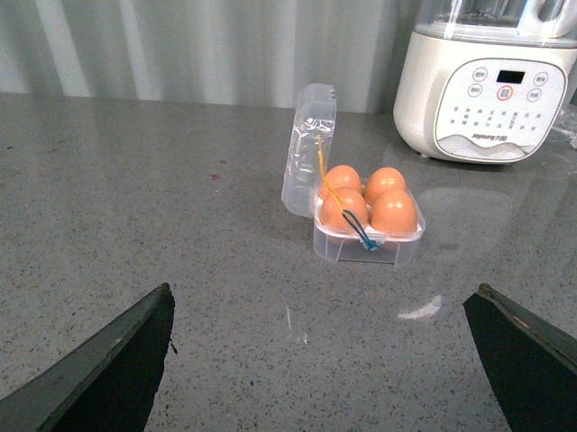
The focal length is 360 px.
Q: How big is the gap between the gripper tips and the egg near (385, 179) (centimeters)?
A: 26.4 cm
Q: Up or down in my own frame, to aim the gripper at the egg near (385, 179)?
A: down
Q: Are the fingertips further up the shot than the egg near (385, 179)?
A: no
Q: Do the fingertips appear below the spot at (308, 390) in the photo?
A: no
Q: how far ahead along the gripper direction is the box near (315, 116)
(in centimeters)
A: 18.9 cm
